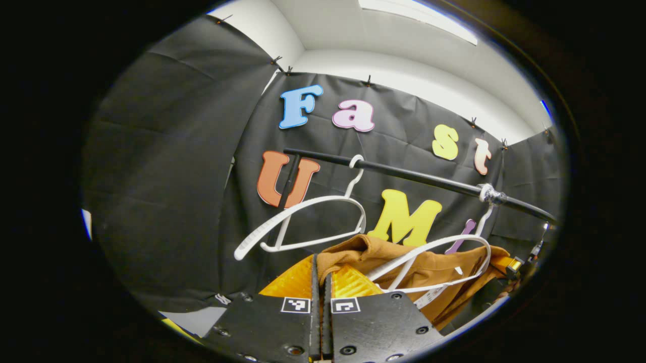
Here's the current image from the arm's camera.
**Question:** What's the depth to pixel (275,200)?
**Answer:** I'd say 68cm.

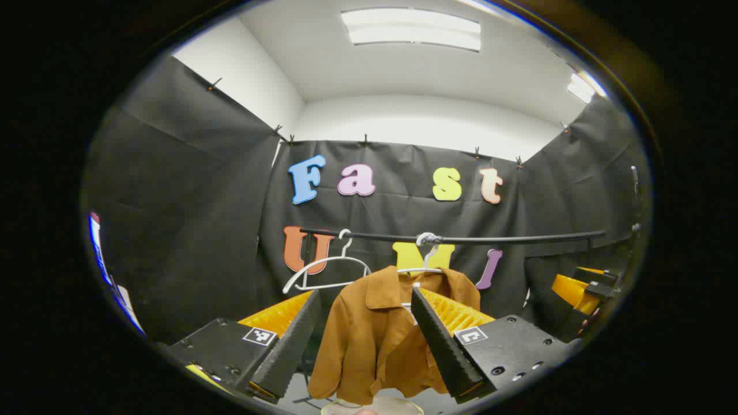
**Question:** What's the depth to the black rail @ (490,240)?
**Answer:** I'd say 29cm.

